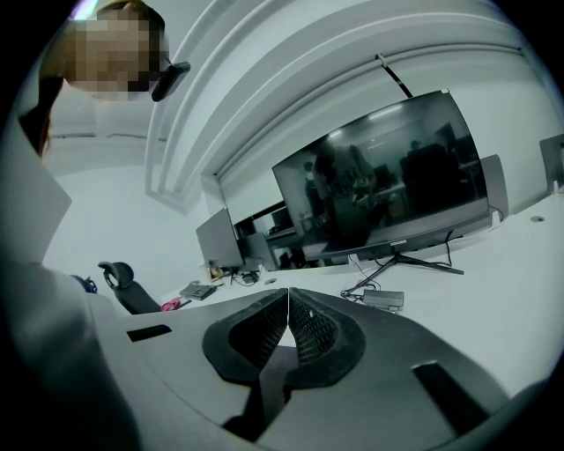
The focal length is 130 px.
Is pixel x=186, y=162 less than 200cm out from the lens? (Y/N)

Y.

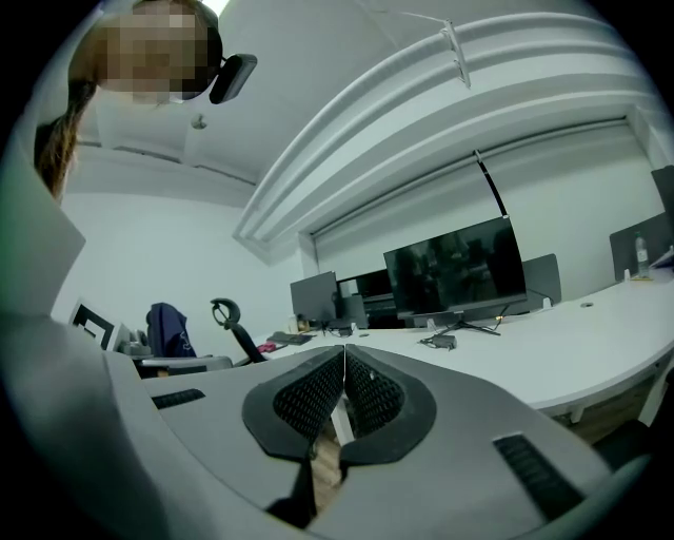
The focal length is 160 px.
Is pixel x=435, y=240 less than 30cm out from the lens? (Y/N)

N.

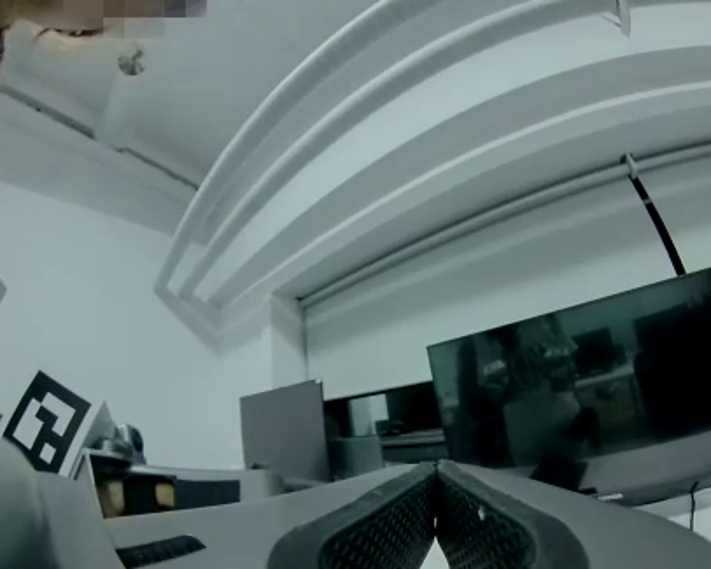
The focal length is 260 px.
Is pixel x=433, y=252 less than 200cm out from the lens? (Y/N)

Y.

